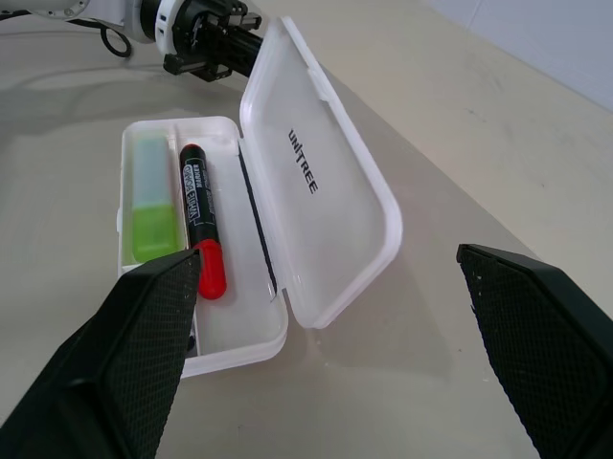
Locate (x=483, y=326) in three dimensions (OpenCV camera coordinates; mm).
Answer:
(44, 23, 90)

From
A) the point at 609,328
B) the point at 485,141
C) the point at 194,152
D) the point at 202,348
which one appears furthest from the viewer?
the point at 485,141

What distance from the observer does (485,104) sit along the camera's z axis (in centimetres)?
48.5

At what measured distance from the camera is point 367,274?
158 millimetres

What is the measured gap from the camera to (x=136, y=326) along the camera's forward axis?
63 mm

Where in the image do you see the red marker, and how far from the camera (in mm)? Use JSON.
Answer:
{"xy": [198, 217], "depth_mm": 253}

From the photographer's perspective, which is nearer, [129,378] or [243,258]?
[129,378]

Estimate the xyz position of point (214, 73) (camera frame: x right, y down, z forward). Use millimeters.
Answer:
(-78, -140, 337)

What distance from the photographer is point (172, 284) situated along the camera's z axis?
3.20 inches

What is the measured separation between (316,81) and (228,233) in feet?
0.40

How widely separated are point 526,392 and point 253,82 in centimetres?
26.4

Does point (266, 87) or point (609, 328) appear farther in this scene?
point (266, 87)

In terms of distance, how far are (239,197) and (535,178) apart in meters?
0.31

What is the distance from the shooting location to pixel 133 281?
7.2cm

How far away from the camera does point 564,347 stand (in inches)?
2.48

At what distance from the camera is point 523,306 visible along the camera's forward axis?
74 mm

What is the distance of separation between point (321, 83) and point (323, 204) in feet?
0.21

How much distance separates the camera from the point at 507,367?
7.9 cm
